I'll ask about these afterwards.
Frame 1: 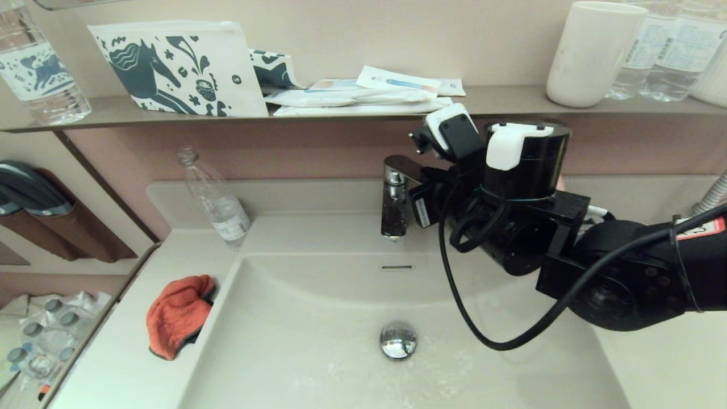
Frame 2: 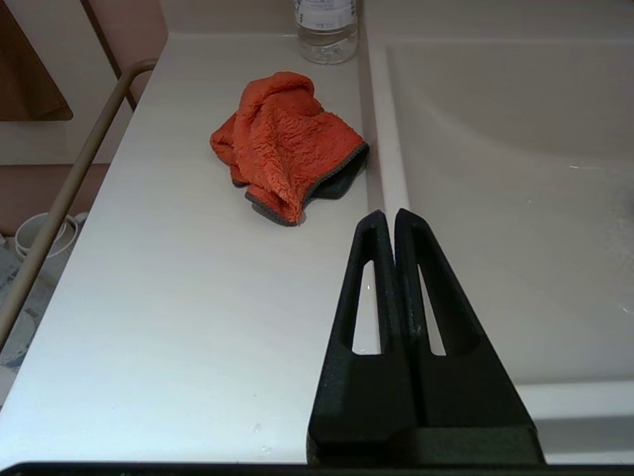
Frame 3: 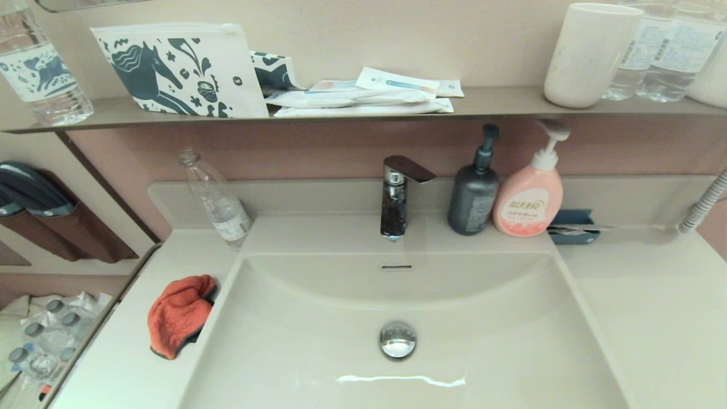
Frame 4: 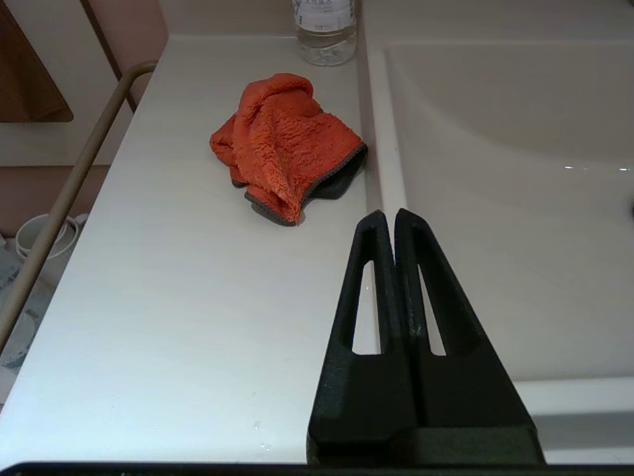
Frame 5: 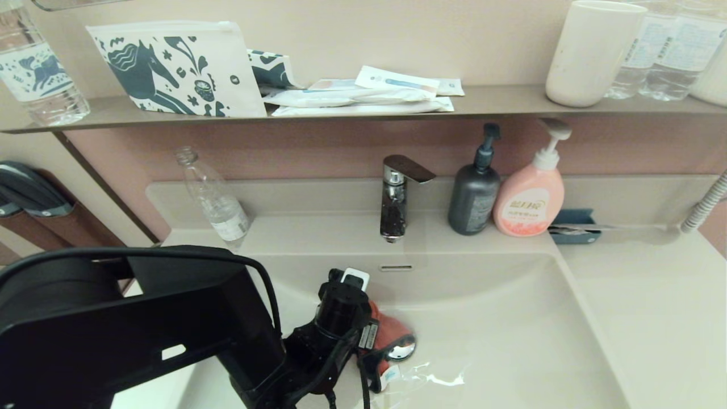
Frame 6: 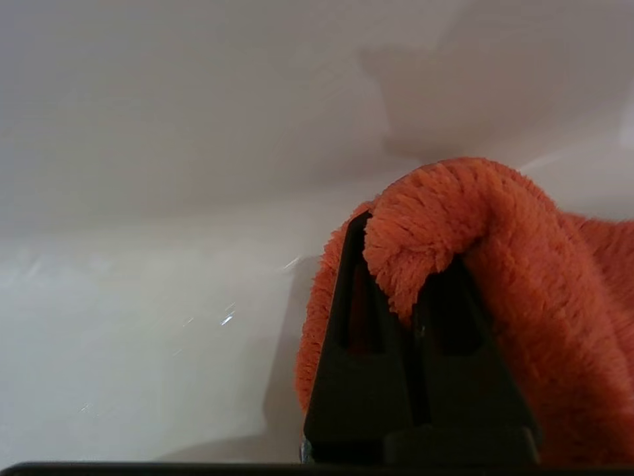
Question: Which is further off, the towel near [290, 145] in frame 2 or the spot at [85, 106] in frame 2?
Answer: spot at [85, 106] in frame 2

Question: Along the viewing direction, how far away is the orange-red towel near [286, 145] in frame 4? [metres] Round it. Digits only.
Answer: 0.33

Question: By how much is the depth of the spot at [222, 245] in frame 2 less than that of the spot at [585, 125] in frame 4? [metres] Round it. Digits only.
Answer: 0.10

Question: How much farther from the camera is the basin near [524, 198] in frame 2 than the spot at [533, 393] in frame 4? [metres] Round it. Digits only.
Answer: 0.22

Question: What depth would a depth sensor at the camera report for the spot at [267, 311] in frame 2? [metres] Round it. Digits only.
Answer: 0.29

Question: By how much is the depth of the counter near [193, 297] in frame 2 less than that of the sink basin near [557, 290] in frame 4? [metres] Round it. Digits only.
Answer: 0.05

